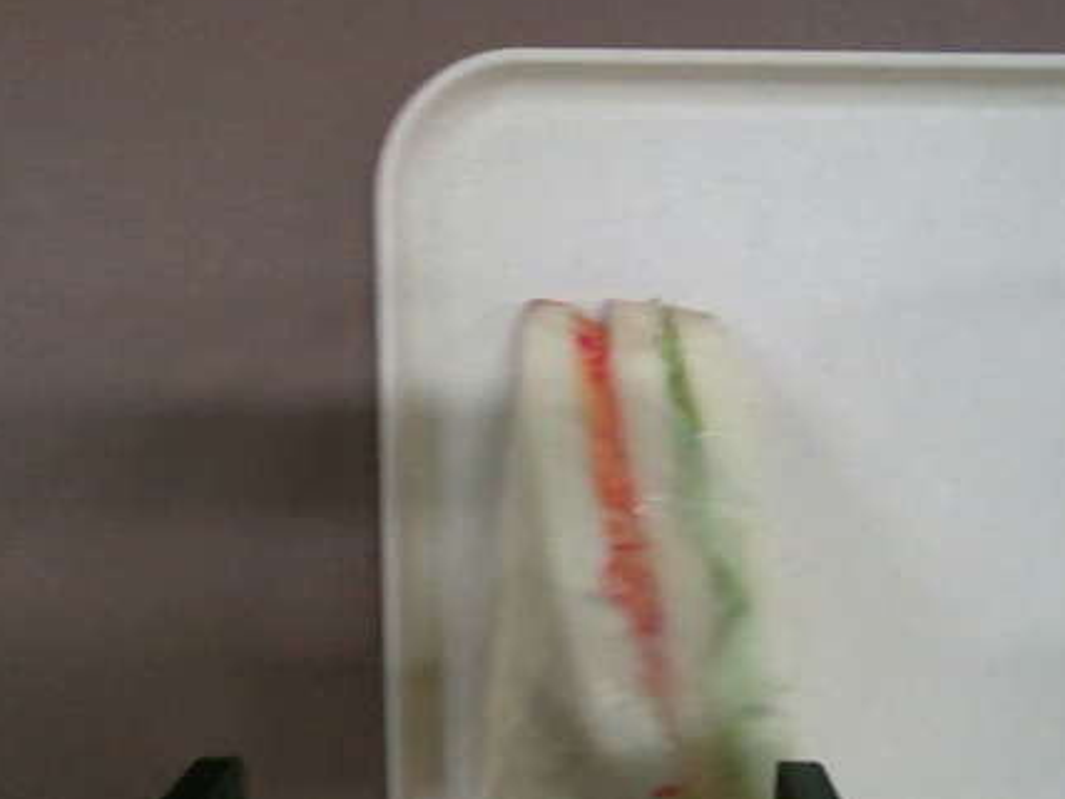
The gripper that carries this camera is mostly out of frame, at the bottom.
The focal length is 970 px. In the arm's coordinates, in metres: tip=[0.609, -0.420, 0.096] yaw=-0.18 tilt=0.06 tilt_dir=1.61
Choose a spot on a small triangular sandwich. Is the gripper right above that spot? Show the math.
Small triangular sandwich: at (633, 635)
Going straight down, the gripper lands at: (529, 717)
Offset right in the picture ~ 0.020 m
Offset up in the picture ~ 0.018 m
Picture right, in the arm's axes = (cos(yaw), sin(yaw)) = (cos(-0.18), sin(-0.18)) = (0.984, -0.179)
Picture up, in the arm's axes = (-sin(yaw), cos(yaw)) = (0.179, 0.984)
Move = offset right * picture right + offset up * picture up = 0.020 * (0.984, -0.179) + 0.018 * (0.179, 0.984) = (0.023, 0.014) m
Goal = tip + move = (0.609, -0.420) + (0.023, 0.014) = (0.632, -0.406) m
Distance to move = sqrt(0.023**2 + 0.014**2) = 0.027 m
Lined up (within 0.02 m)? 0.027 >= 0.02, so no
